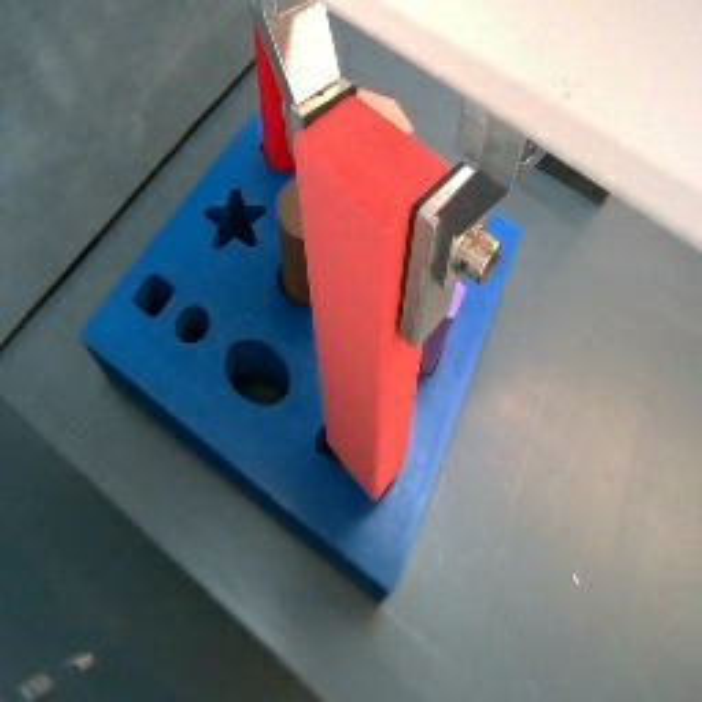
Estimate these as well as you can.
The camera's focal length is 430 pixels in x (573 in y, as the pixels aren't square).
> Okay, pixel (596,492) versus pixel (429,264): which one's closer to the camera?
Pixel (429,264)
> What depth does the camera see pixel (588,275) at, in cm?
38.7 cm
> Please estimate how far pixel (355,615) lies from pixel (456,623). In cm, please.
6.5 cm
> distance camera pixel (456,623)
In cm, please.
27.2 cm
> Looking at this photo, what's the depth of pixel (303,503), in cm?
24.5 cm
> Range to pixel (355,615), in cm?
27.0 cm
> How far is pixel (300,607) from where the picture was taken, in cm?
26.9 cm
